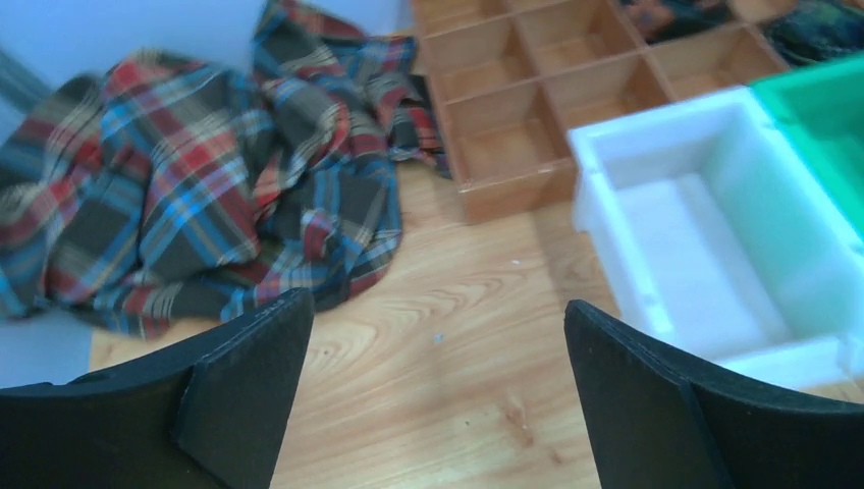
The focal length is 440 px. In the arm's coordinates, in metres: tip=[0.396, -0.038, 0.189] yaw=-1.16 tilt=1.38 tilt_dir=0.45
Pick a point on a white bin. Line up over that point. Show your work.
White bin: at (730, 247)
Going straight down, the gripper lands at: (486, 398)
Error right in the picture ~ 0.181 m
Error up in the picture ~ 0.103 m
Picture right, in the arm's axes = (cos(yaw), sin(yaw)) = (cos(-1.16), sin(-1.16)) = (0.399, -0.917)
Picture up, in the arm's axes = (-sin(yaw), cos(yaw)) = (0.917, 0.399)
Move = error right * picture right + error up * picture up = 0.181 * (0.399, -0.917) + 0.103 * (0.917, 0.399) = (0.167, -0.125) m
Target = tip + move = (0.396, -0.038) + (0.167, -0.125) = (0.563, -0.163) m
Distance to move = sqrt(0.167**2 + (-0.125)**2) = 0.209 m
Lined up to begin with (within 0.02 m)? 0.209 >= 0.02, so no
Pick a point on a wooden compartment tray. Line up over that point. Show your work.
Wooden compartment tray: at (586, 80)
Going straight down, the gripper lands at: (486, 398)
Error right in the picture ~ 0.095 m
Error up in the picture ~ 0.246 m
Picture right, in the arm's axes = (cos(yaw), sin(yaw)) = (cos(-1.16), sin(-1.16)) = (0.399, -0.917)
Picture up, in the arm's axes = (-sin(yaw), cos(yaw)) = (0.917, 0.399)
Move = error right * picture right + error up * picture up = 0.095 * (0.399, -0.917) + 0.246 * (0.917, 0.399) = (0.263, 0.011) m
Target = tip + move = (0.396, -0.038) + (0.263, 0.011) = (0.659, -0.027) m
Distance to move = sqrt(0.263**2 + 0.011**2) = 0.263 m
Lined up to begin with (within 0.02 m)? 0.263 >= 0.02, so no
